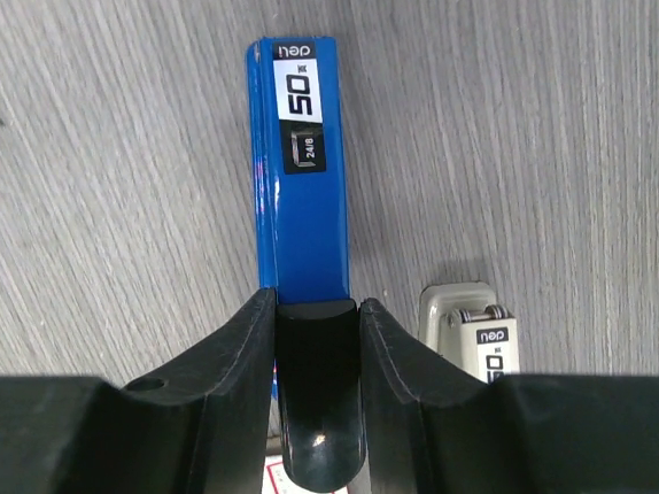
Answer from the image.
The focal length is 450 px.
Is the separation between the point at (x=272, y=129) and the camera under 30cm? yes
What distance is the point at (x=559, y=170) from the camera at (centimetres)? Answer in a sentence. The estimated depth of the point at (x=559, y=170) from the camera is 19.3cm.
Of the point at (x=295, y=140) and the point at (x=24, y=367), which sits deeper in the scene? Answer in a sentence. Seen from the camera, of the point at (x=295, y=140) and the point at (x=24, y=367) the further one is the point at (x=24, y=367).
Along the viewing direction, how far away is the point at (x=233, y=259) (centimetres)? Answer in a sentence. Looking through the camera, the point at (x=233, y=259) is about 18.5cm away.
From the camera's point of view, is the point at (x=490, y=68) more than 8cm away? yes
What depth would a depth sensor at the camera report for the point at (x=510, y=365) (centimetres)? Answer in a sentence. The distance between the lens and the point at (x=510, y=365) is 17.3cm.
